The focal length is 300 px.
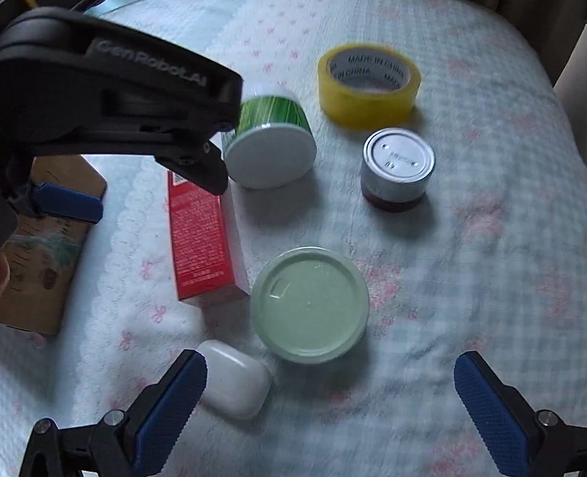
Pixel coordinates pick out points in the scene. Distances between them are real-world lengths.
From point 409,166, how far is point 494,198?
9.1cm

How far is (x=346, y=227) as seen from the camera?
21.3 centimetres

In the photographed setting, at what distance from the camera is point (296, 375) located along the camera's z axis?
0.177 meters

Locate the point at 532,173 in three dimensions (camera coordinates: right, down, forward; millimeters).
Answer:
(224, -70, 213)

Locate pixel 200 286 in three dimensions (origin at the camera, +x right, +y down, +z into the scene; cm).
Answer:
(-5.7, 2.8, 17.3)

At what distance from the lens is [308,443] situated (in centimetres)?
15.6

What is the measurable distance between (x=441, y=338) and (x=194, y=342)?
0.171m

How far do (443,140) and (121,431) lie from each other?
11.40 inches

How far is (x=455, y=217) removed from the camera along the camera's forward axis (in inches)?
7.98

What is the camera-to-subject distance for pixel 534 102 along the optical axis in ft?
0.836

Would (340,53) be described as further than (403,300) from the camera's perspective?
Yes

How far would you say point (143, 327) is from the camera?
0.660 feet

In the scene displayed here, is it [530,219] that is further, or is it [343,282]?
[530,219]

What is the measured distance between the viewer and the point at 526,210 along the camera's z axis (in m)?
0.198

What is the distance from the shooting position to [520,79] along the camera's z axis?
0.271 m

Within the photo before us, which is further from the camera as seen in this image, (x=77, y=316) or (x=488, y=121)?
(x=488, y=121)

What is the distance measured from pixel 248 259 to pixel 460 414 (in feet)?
0.609

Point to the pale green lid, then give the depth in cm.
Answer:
[310, 304], 16.1 cm
